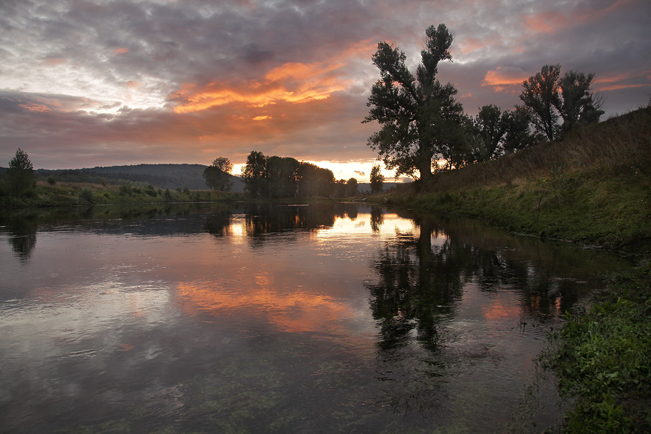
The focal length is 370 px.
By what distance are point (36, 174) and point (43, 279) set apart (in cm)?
5534

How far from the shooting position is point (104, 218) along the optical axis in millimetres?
28844

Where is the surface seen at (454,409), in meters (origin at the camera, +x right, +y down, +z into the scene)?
(1.25, 1.87, 3.55)

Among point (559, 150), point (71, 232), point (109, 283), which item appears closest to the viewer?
point (109, 283)

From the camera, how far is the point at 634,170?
13812 mm

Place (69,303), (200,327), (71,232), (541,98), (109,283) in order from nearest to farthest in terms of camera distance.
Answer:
(200,327)
(69,303)
(109,283)
(71,232)
(541,98)

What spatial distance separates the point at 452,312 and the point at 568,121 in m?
45.9

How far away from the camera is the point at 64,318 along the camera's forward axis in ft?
20.0

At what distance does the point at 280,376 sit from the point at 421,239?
38.6ft

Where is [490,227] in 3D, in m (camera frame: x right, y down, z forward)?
(8.01, 0.52, 17.81)

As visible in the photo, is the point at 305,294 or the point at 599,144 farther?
the point at 599,144

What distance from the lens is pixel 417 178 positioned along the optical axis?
41.5 m

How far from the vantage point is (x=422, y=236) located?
15828mm

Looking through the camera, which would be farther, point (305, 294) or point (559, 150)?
point (559, 150)

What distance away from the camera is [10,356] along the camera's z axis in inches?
188

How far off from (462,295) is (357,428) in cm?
457

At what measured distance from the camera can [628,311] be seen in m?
4.97

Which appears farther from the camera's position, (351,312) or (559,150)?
(559,150)

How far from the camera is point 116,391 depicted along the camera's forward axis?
3.95 m

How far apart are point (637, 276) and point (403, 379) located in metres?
6.43

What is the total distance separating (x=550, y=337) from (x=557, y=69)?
161 ft

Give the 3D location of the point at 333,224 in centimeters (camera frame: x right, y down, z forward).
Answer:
(51, 46, 2298)

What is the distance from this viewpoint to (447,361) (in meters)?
4.50
